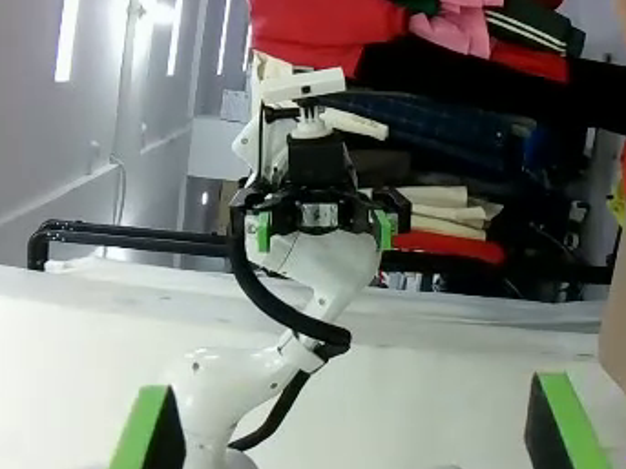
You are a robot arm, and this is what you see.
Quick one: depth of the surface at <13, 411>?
The surface at <13, 411> sits about 192.0 cm away.
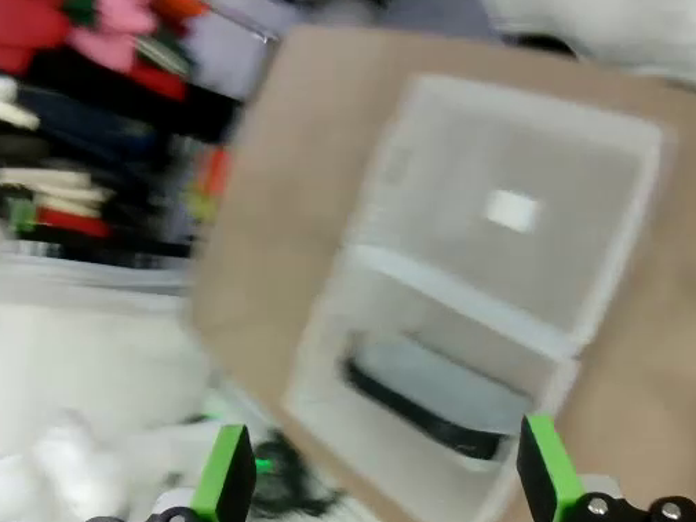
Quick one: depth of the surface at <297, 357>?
The surface at <297, 357> sits about 70.6 cm away.
